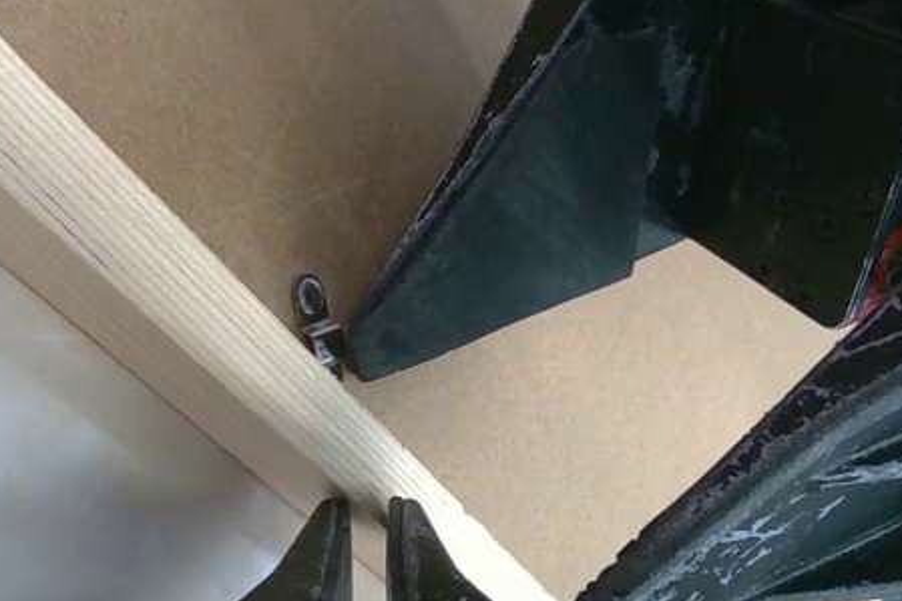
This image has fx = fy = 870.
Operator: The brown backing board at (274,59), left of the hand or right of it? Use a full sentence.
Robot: To line up with the brown backing board at (274,59), the gripper must shift left.
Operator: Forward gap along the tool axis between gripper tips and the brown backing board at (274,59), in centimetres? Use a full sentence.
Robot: To be level with the brown backing board at (274,59), the gripper must still advance 6.2 centimetres.
